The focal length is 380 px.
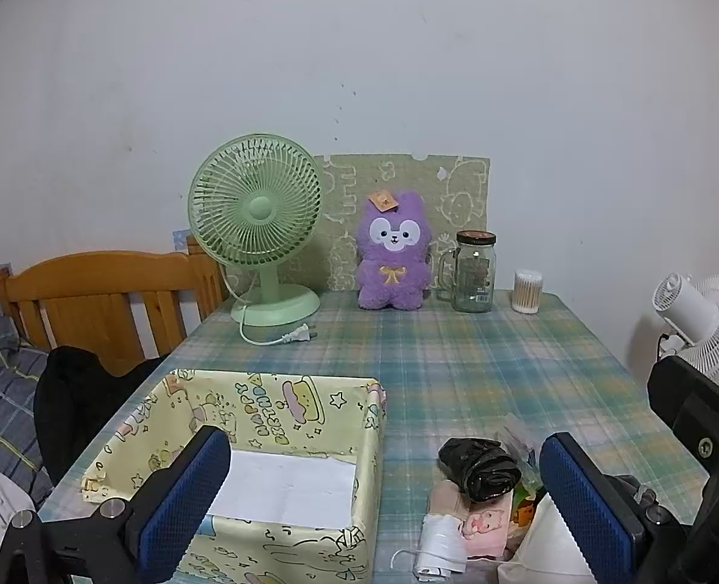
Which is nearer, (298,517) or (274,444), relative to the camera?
(298,517)

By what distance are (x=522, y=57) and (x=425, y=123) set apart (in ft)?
0.851

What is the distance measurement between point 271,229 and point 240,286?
11.24 inches

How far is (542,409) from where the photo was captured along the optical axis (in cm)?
38.5

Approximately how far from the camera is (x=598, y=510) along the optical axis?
0.061 meters

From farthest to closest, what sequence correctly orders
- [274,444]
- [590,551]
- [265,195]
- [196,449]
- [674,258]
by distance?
1. [674,258]
2. [265,195]
3. [274,444]
4. [196,449]
5. [590,551]

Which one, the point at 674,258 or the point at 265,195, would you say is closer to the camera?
the point at 265,195

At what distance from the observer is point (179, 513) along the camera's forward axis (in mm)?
71

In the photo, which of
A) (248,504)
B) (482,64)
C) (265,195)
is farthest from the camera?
(482,64)

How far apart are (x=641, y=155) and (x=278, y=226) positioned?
78.9 cm

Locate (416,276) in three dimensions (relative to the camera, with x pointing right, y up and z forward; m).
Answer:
(0.103, 0.029, 0.670)

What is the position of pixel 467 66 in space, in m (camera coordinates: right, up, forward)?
(0.203, 0.449, 0.620)

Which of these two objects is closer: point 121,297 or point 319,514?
point 319,514

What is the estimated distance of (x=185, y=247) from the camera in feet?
2.551

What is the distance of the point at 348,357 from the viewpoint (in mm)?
528

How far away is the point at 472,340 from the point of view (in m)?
0.562

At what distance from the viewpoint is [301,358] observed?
1.738 feet

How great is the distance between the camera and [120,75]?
2.133ft

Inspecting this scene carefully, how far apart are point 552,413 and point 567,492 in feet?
1.153

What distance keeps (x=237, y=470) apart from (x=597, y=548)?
32.2 centimetres

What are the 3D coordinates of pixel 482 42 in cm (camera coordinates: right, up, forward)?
(23.2, 50.3, 59.8)

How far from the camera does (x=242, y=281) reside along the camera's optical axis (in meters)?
0.796

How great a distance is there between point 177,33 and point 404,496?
0.945 meters
